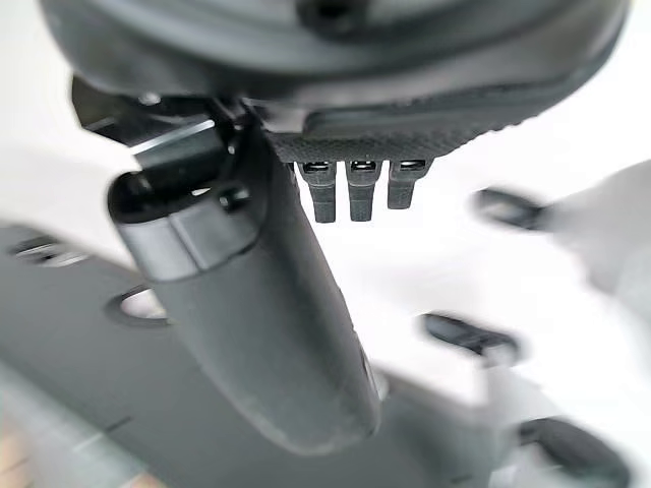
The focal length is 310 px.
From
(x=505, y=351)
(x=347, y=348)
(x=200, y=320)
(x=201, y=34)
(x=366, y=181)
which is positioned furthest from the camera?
(x=505, y=351)

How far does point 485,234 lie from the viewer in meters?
0.58

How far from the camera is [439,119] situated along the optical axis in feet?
0.19

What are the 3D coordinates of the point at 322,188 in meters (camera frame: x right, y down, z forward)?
(-0.001, -0.030, 0.147)

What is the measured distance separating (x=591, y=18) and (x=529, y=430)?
40.2 centimetres

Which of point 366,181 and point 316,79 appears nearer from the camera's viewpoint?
point 316,79

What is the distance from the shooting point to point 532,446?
12.00 inches

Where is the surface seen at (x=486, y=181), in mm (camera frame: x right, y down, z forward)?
(298, -129, 571)

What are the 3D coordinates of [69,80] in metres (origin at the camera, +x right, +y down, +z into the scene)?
(-0.042, -0.028, 0.050)

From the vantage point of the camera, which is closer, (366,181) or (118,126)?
(118,126)

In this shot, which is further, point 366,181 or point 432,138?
point 366,181

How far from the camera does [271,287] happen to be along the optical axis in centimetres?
6.1

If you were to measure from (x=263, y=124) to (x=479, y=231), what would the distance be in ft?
1.99

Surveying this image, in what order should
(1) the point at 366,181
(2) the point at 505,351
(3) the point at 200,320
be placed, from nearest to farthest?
(3) the point at 200,320, (1) the point at 366,181, (2) the point at 505,351

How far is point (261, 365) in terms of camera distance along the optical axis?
0.219 feet

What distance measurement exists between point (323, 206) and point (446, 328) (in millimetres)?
523

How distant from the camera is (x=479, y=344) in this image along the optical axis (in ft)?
1.87

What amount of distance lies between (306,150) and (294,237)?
0.087 ft

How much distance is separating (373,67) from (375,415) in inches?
3.66

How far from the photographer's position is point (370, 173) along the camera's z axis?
0.13 metres

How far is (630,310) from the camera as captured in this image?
0.21 meters

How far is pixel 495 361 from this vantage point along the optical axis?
525 millimetres

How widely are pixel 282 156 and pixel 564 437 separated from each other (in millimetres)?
384
